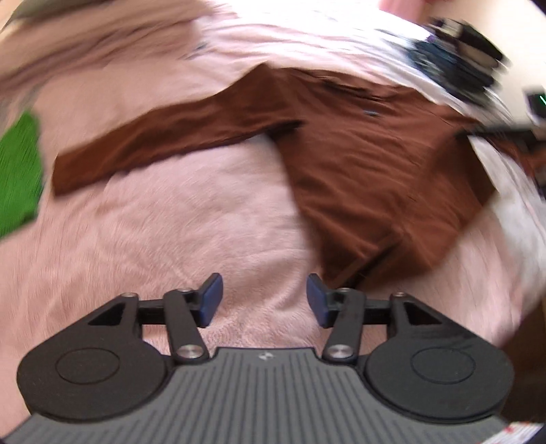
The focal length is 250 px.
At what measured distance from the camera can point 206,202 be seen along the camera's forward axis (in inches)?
10.28

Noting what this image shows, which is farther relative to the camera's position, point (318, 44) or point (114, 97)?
point (318, 44)

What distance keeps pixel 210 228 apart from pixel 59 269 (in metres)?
0.18

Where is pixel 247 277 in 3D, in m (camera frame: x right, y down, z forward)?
(-0.018, 0.053, 0.224)

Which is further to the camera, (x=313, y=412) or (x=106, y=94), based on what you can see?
(x=106, y=94)

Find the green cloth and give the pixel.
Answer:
[16, 177]

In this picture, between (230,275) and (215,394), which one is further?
(230,275)

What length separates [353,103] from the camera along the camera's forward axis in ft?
1.35

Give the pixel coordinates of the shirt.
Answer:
(368, 170)

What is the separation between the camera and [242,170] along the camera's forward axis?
29.9 centimetres

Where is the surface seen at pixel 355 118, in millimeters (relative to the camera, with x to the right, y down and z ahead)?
(147, -166, 387)

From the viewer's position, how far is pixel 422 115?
1.398 feet

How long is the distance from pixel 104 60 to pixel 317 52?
1.650 ft

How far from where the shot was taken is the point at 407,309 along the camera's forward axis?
8.2cm

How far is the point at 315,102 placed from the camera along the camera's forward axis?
1.265 ft

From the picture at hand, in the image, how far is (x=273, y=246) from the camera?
0.24 m

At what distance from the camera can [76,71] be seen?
0.39m

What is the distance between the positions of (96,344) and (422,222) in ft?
1.08

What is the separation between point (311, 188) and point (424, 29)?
1378mm
